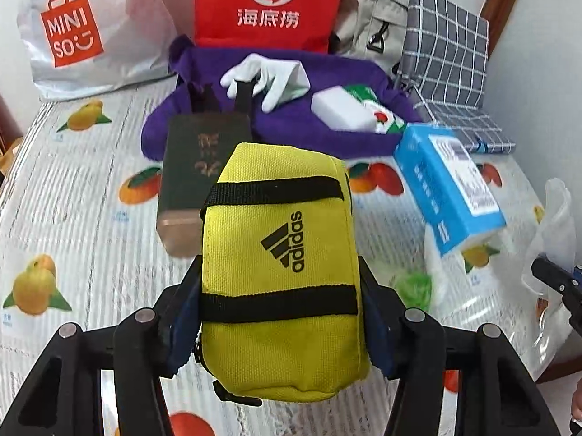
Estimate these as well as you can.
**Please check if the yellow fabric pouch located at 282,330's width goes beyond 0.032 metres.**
Yes.

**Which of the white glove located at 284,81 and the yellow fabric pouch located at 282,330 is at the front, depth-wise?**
The yellow fabric pouch.

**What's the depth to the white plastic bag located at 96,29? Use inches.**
Approx. 9.5 inches.

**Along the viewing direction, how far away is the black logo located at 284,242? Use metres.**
Approx. 0.102 metres.

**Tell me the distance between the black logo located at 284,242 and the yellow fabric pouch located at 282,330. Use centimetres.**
Approx. 3.2 centimetres.

